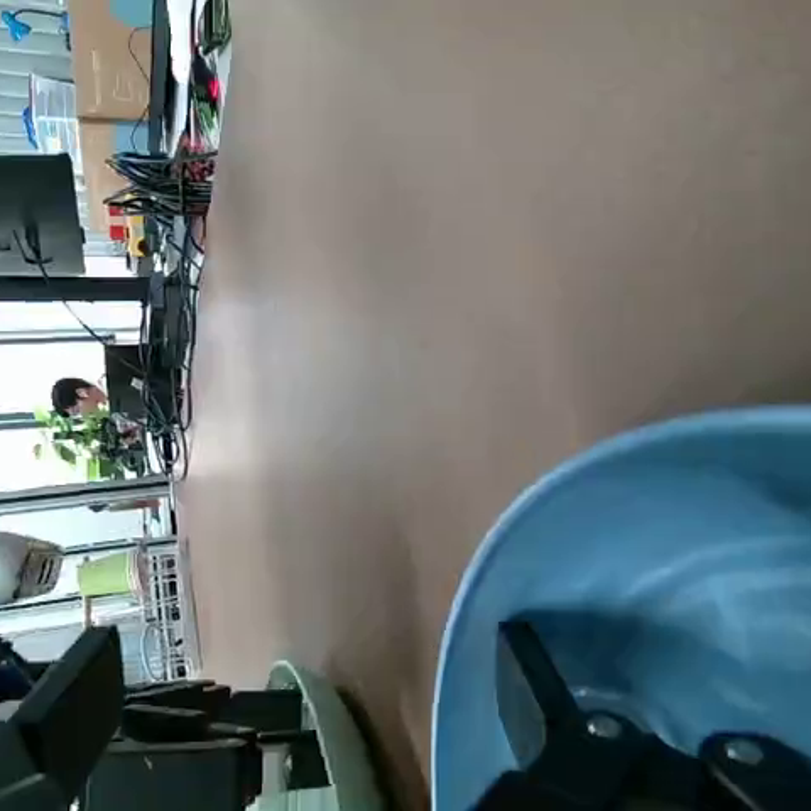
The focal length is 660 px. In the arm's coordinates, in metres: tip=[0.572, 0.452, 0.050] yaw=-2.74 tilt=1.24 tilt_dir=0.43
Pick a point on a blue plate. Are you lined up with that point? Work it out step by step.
Blue plate: pixel (722, 541)
Going straight down, the gripper lands at: (519, 602)
Error right in the image ≈ 0.064 m
Error up in the image ≈ 0.039 m
Image right, in the arm's axes = (cos(yaw), sin(yaw)) = (cos(-2.74), sin(-2.74)) = (-0.920, -0.391)
Image up, in the arm's axes = (-sin(yaw), cos(yaw)) = (0.391, -0.920)
Move = error right · image right + error up · image up = 0.064 · (-0.920, -0.391) + 0.039 · (0.391, -0.920) = (-0.044, -0.061) m
New position = tip + move = (0.572, 0.452) + (-0.044, -0.061) = (0.528, 0.391) m
Distance to move = √((-0.044)² + (-0.061)²) = 0.075 m
Lined up (within 0.02 m)? 0.075 ≥ 0.02, so no
